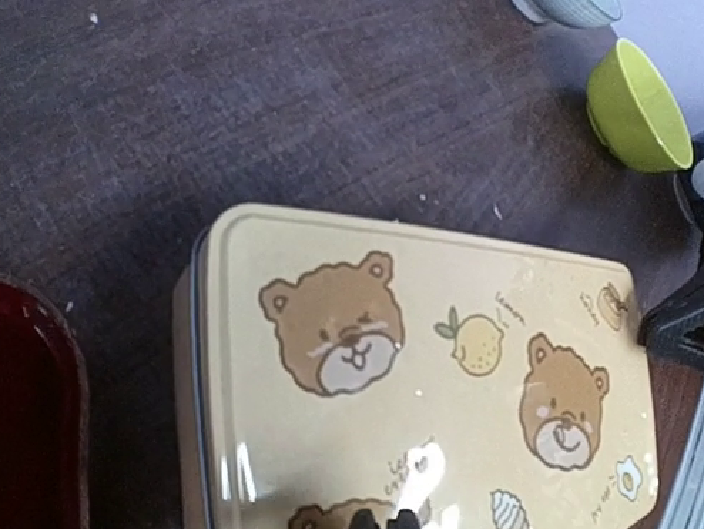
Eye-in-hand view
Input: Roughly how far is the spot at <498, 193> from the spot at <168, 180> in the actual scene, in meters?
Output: Around 0.163 meters, point to point.
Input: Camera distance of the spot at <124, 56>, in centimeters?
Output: It's roughly 15.8 centimeters from the lens.
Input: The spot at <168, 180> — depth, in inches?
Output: 6.1 inches.
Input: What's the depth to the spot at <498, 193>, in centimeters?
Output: 24.1 centimeters from the camera.
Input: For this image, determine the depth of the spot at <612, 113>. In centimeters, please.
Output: I'd say 29.5 centimeters.
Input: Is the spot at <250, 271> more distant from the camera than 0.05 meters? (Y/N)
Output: Y
